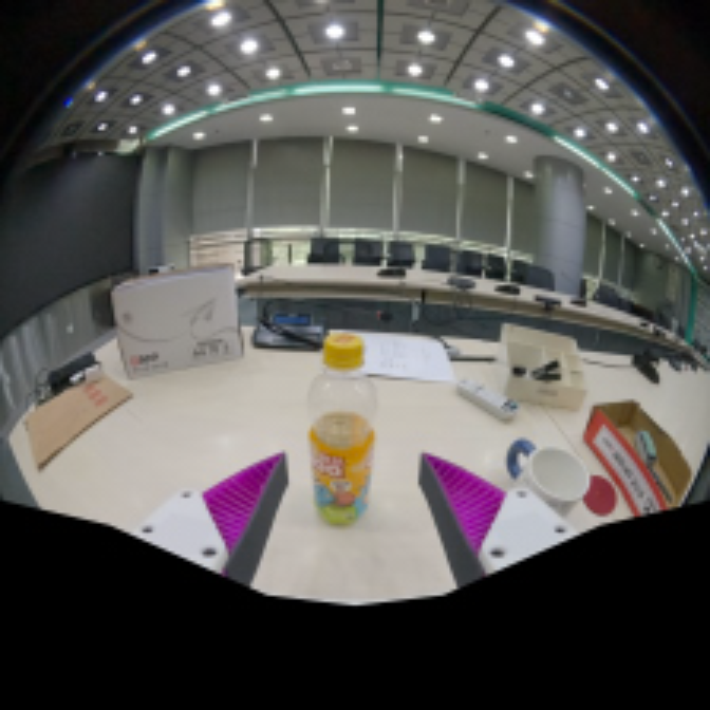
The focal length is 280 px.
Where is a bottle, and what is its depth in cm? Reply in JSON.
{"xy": [340, 400], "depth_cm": 20.4}
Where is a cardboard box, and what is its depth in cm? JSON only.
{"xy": [175, 318], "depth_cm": 51.8}
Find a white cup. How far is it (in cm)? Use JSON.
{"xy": [556, 477], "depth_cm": 26.2}
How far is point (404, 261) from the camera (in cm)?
488.3
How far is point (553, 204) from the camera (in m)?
3.030
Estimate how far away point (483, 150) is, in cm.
357.3
